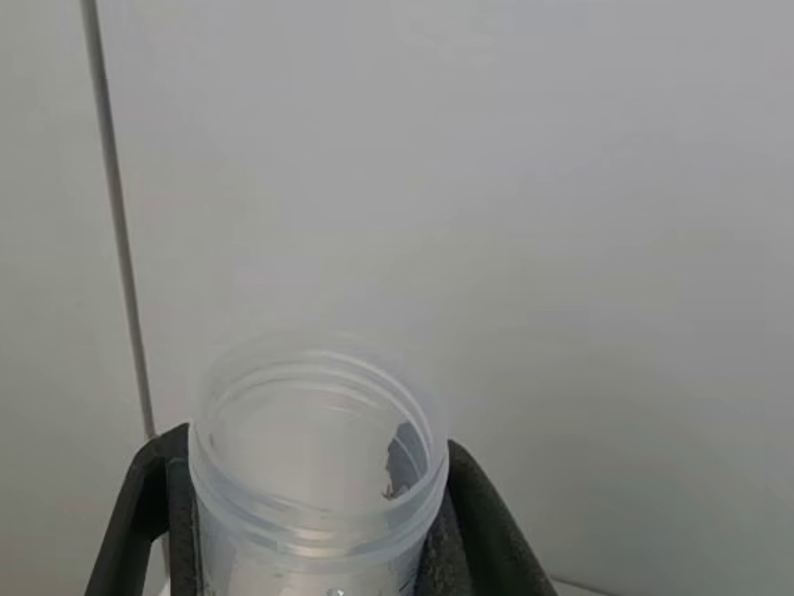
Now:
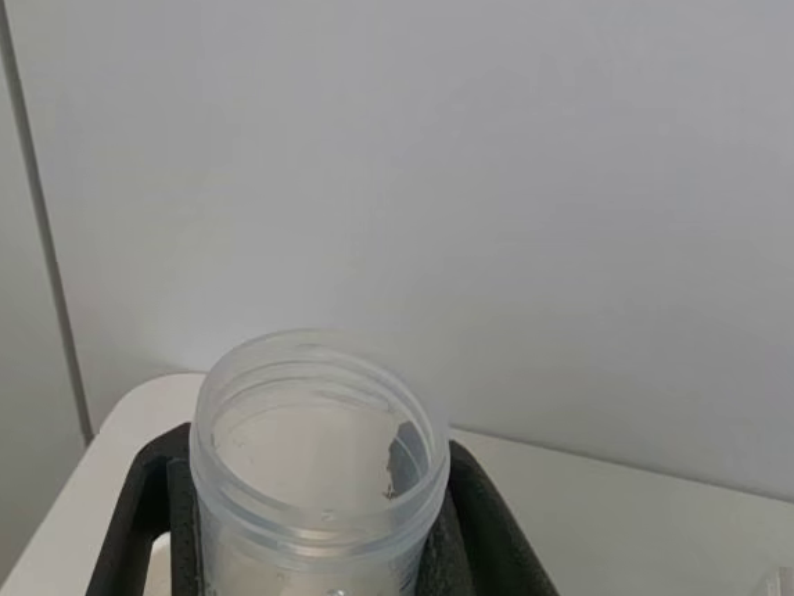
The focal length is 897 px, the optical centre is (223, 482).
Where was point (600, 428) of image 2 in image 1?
[635, 578]
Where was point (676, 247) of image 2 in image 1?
[706, 443]
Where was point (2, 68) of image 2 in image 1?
[111, 250]
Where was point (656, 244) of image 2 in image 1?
[687, 439]
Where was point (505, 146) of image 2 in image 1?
[554, 352]
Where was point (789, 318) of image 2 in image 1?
out of view
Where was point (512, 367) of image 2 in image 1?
[555, 522]
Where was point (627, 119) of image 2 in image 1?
[662, 343]
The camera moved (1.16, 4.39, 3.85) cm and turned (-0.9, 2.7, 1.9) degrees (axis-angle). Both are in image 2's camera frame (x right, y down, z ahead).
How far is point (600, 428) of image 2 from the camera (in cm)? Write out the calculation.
Same point in image 1: (635, 578)
Lens distortion: small
Without the rotation = (635, 578) rotated by (0.9, -2.7, -1.9) degrees = (587, 549)
Parallax in y = 549 - 428 = 121 px
Pixels from centre = 549 - 482 = 67 px
Depth = (focal length × move down - pixels from centre × move ahead) / parallax = (897 × 4.39 - 67 × 3.85) / 121 = (3937.83 - 257.95) / 121 = 3679.88 / 121 = 30.4 cm
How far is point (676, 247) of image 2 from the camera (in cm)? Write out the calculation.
Same point in image 1: (706, 443)
Lens distortion: small
Without the rotation = (706, 443) rotated by (0.9, -2.7, -1.9) degrees = (651, 415)
Parallax in y = 415 - 247 = 168 px
Pixels from centre = 415 - 482 = -67 px
Depth = (focal length × move down - pixels from centre × move ahead) / parallax = (897 × 4.39 - (-67) × 3.85) / 168 = (3937.83 - (-257.95)) / 168 = 4195.78 / 168 = 25.0 cm
